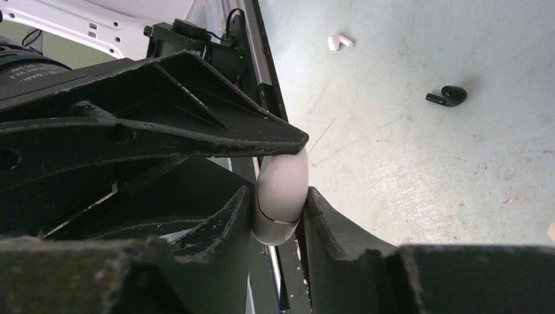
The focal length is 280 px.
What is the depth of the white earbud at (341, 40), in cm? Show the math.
Physical size ≈ 2.4 cm
Opposite edges: (328, 46), (349, 38)
Size in the image = sqrt((349 - 328)^2 + (46 - 38)^2) = 22 px
Distance from the camera = focal length * physical size / size in the image = 280 * 2.4 / 22 = 30.5 cm
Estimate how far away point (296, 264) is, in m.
0.35
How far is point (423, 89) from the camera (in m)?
0.24
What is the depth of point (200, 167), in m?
0.18
